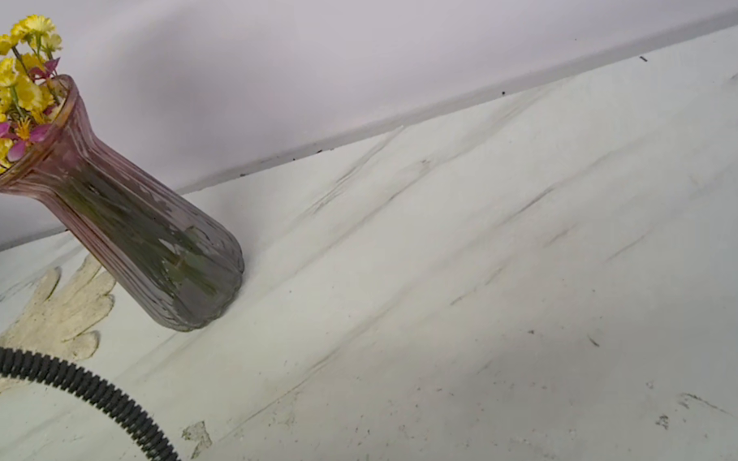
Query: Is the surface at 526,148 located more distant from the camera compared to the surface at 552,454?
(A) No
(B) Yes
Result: (B) Yes
